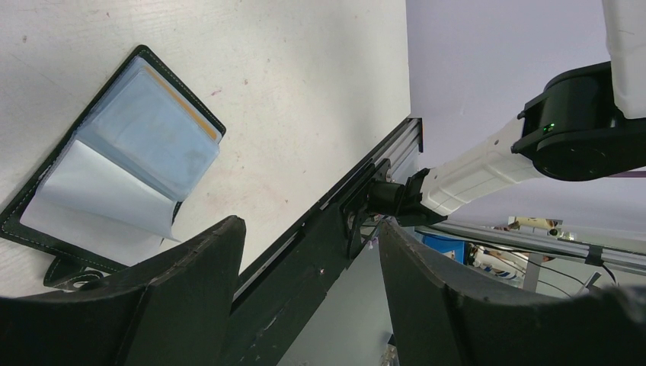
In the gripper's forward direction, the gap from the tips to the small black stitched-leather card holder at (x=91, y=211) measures 5 centimetres.
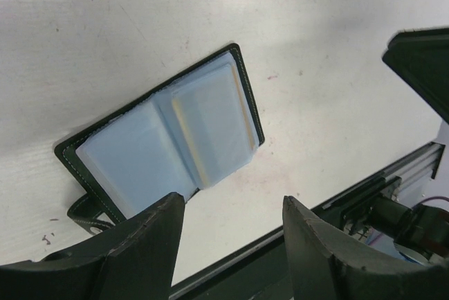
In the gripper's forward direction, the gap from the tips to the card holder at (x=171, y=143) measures 8 centimetres.
